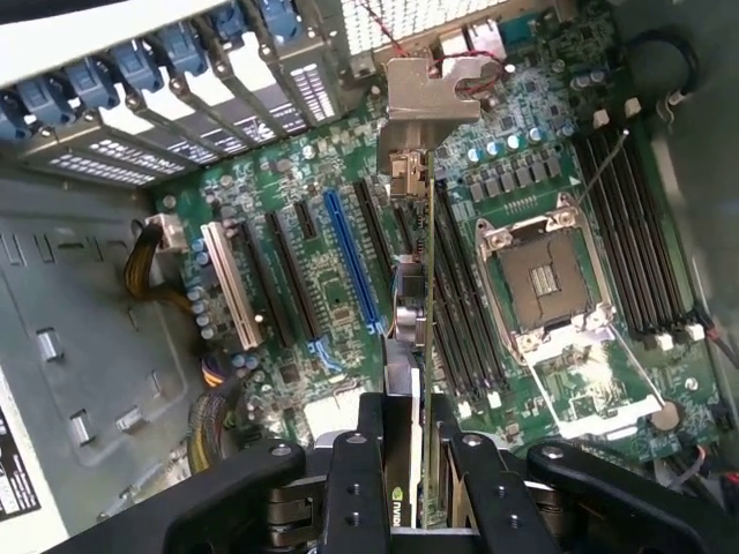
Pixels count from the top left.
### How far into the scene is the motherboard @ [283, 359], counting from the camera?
About 0.311 m.

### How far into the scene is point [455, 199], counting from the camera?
About 0.298 m.

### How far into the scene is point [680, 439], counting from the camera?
About 0.302 m.

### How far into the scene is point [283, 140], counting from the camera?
About 0.301 m.

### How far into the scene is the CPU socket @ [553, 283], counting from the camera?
About 0.298 m.

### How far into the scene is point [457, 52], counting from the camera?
About 0.265 m.

